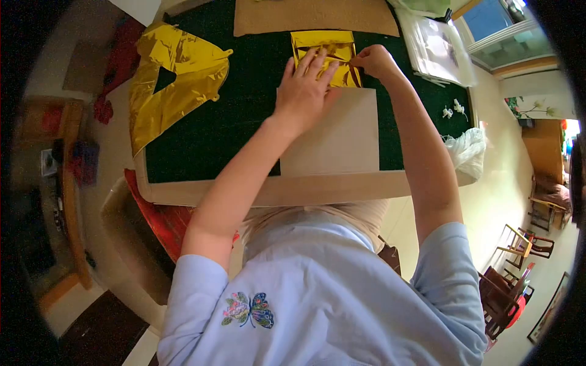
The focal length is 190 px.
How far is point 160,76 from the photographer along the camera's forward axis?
11.48 inches

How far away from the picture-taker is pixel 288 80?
0.868 feet

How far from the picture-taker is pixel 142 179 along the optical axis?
0.323 metres

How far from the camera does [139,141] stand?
1.016 feet

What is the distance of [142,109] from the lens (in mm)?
299

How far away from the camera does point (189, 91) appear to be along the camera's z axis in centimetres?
30.6

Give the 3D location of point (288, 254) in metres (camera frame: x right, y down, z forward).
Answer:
(-0.015, 0.118, 0.290)

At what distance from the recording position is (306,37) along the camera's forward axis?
285 mm

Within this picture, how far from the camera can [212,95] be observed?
311mm

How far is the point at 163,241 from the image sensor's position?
35.6cm

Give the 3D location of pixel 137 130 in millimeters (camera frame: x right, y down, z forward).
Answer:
(-374, -119, 305)
